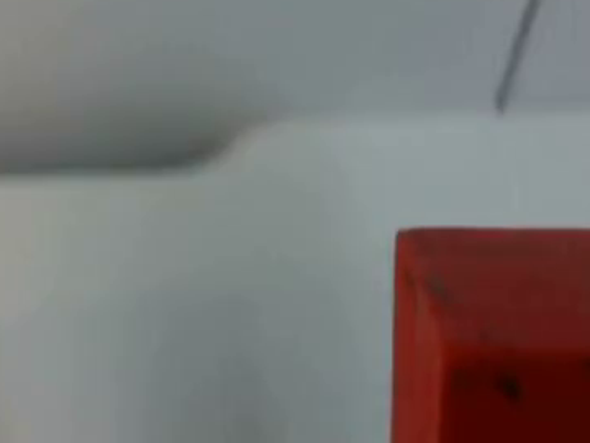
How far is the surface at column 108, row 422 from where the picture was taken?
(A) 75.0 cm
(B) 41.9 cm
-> (B)
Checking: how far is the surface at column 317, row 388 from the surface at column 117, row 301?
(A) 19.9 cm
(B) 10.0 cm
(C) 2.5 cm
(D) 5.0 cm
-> (B)
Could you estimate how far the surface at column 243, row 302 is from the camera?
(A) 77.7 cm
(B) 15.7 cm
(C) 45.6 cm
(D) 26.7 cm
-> (C)
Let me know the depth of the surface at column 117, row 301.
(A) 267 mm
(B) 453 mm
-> (B)
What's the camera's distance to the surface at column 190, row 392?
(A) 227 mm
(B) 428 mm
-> (B)
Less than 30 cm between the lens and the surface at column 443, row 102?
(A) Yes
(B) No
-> (B)
